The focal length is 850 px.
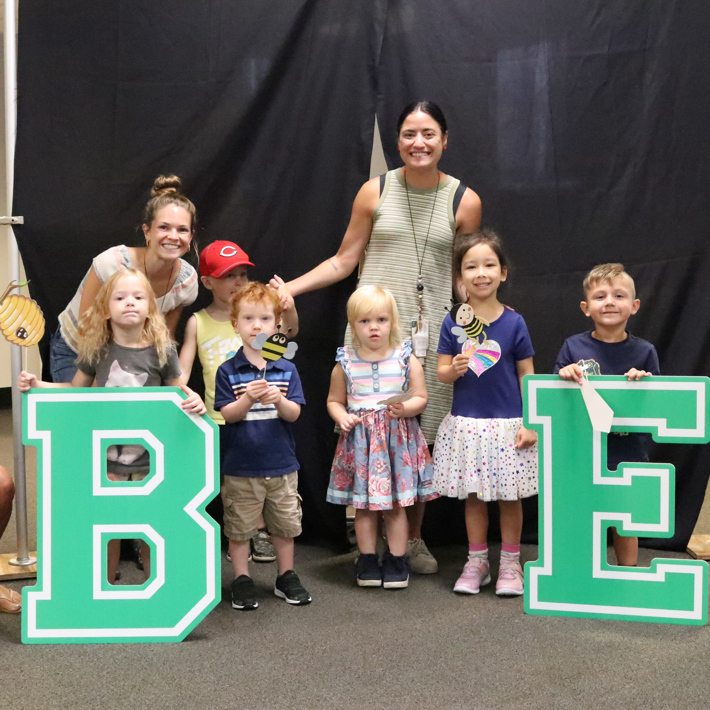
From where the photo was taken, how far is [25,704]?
1.81 meters

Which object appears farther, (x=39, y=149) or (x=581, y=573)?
(x=39, y=149)

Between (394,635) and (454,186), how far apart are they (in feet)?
4.57

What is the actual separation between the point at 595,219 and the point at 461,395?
33.8 inches

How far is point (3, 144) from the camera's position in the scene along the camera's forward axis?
653cm

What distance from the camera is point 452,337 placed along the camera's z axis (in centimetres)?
255

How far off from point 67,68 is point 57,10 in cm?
18

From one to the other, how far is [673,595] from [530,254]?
1.23m

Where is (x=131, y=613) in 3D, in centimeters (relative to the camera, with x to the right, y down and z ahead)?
(-56, 65, 213)

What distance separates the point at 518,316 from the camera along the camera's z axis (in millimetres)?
2552

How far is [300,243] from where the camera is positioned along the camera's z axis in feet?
9.63

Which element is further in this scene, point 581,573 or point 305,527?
point 305,527

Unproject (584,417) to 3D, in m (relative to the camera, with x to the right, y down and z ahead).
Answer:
(0.61, 0.16, 2.25)

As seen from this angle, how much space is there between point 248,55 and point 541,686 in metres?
2.11

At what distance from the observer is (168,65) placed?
2812 mm

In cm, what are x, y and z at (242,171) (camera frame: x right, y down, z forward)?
(-38, -62, 289)

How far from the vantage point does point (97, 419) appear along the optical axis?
85.2 inches

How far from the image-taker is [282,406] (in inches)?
92.0

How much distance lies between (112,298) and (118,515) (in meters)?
0.57

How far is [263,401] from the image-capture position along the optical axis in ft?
7.48
